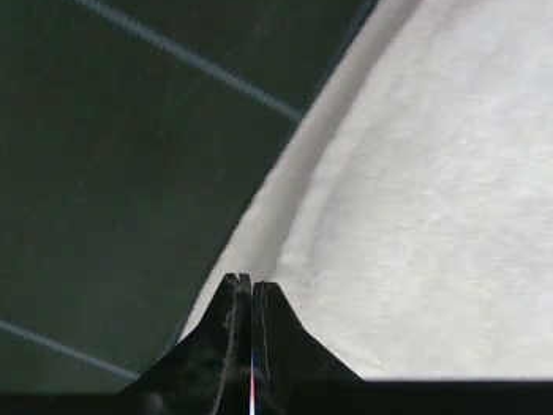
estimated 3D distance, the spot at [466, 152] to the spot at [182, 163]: 9.2 cm.
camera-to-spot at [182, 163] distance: 19.5 cm.
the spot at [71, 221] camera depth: 19.6 cm.
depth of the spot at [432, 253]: 21.5 cm.
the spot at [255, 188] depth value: 20.1 cm.
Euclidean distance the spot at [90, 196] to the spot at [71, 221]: 1.1 cm.
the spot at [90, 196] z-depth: 19.4 cm.
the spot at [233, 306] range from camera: 12.4 cm.
